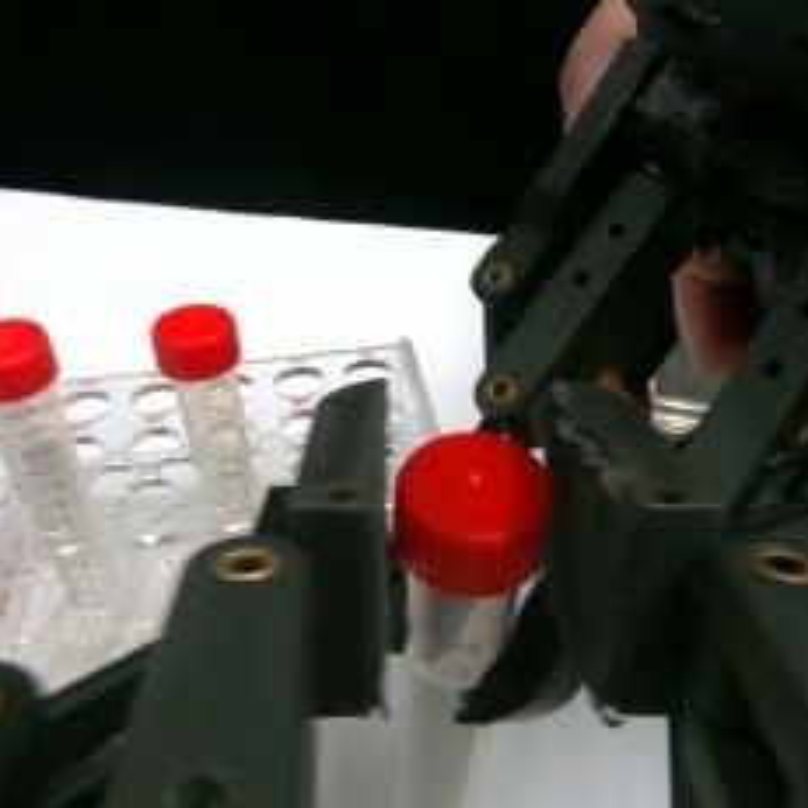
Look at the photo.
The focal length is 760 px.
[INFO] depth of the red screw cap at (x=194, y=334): 18 cm.
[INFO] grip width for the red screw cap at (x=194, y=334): 2 cm.
